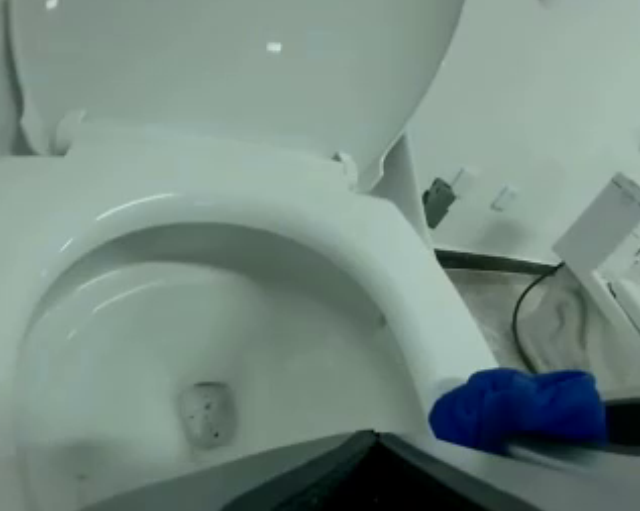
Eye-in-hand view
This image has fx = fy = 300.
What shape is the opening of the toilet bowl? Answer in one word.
Oval
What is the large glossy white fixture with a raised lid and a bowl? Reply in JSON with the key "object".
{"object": "toilet"}
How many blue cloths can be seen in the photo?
There is one blue cloth.
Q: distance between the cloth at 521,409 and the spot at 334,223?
~7.3 inches
